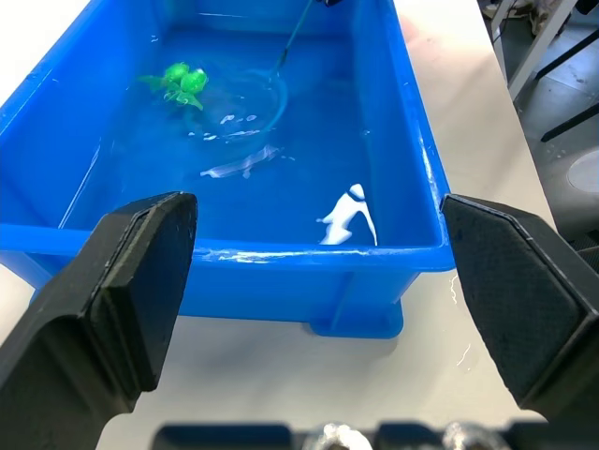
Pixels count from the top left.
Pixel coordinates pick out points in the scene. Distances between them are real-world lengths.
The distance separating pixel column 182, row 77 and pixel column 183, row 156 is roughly 0.06 metres.
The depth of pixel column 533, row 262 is 0.06 metres.
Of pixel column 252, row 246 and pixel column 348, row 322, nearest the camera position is pixel column 252, row 246.
